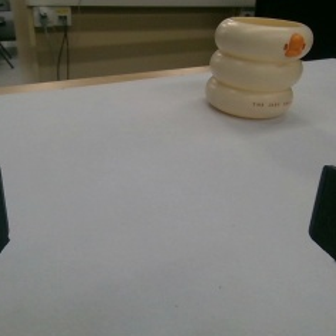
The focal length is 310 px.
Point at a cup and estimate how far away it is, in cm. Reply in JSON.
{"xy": [259, 67], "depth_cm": 32.6}
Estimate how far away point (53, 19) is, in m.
1.438
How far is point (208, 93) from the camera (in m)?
0.381
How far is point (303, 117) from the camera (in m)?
0.373
